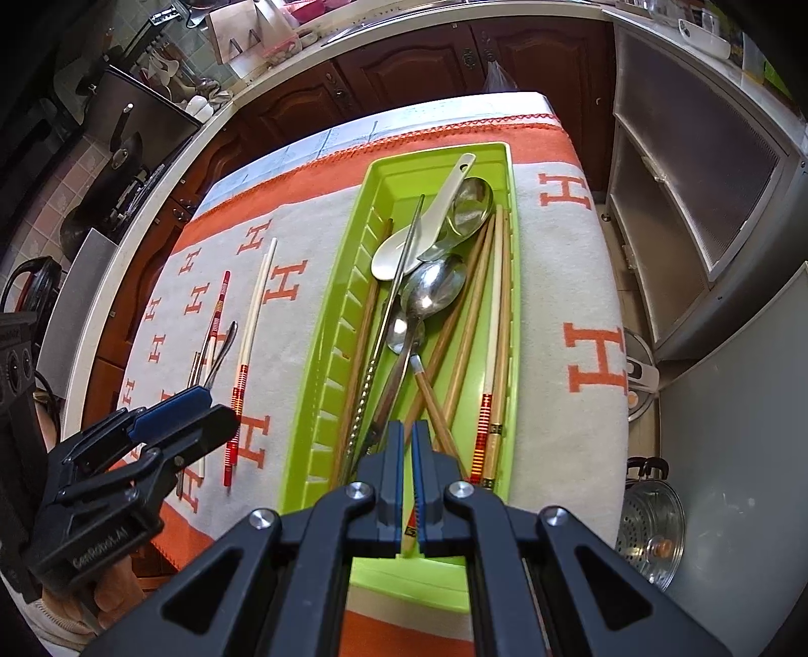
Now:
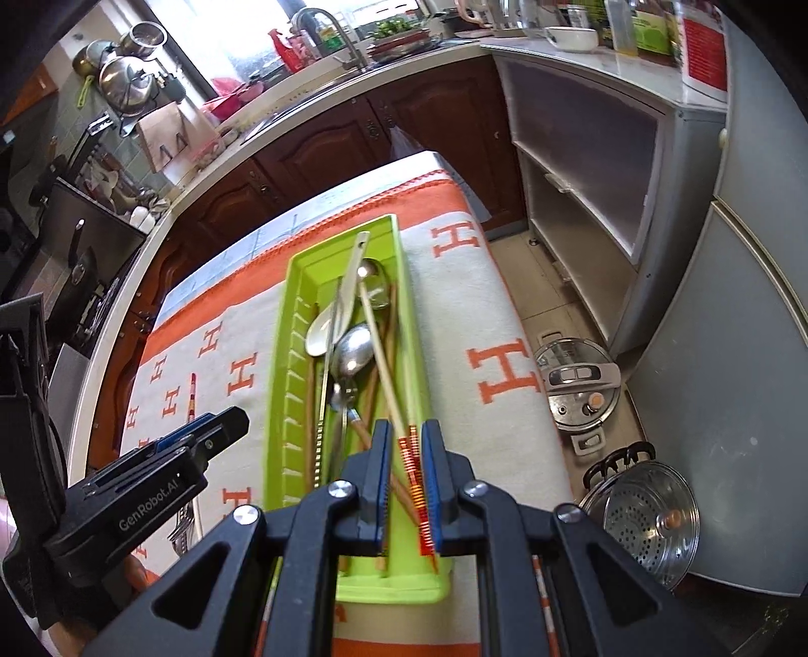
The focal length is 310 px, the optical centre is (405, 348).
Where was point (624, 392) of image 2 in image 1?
[655, 400]
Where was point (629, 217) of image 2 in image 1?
[718, 233]
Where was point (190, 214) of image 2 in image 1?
[253, 107]
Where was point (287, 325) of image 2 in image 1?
[354, 236]
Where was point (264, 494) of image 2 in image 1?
[292, 438]
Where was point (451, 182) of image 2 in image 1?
[563, 132]
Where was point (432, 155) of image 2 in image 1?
[542, 98]
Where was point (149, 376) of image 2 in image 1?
[178, 267]
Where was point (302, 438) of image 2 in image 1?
[347, 375]
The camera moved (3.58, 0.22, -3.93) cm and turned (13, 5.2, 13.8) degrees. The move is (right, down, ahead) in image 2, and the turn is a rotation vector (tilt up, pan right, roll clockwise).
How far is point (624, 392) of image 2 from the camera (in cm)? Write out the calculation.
Same point in image 1: (655, 400)
Lens distortion: too large to triangulate
Depth ≈ 67.8 cm
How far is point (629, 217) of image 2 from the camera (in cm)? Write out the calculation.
Same point in image 1: (718, 233)
Lens distortion: too large to triangulate
Depth ≈ 40.0 cm
